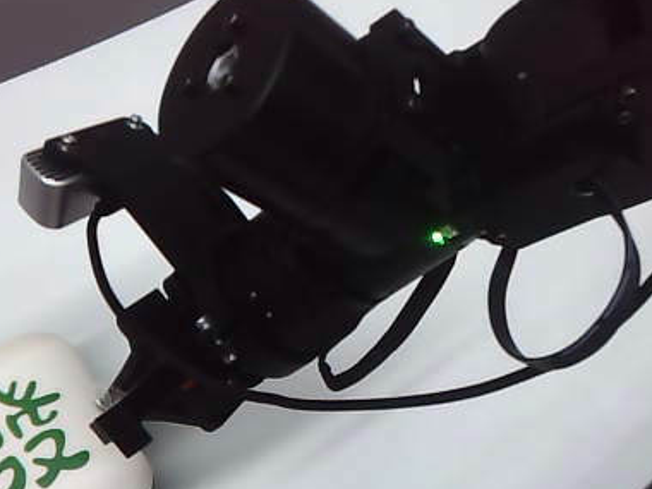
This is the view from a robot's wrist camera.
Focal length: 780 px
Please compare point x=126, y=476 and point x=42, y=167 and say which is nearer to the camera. point x=42, y=167
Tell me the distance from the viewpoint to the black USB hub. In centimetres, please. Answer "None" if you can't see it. None
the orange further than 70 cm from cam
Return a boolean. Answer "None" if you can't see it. None
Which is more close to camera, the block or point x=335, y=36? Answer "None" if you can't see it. point x=335, y=36
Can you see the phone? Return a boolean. false
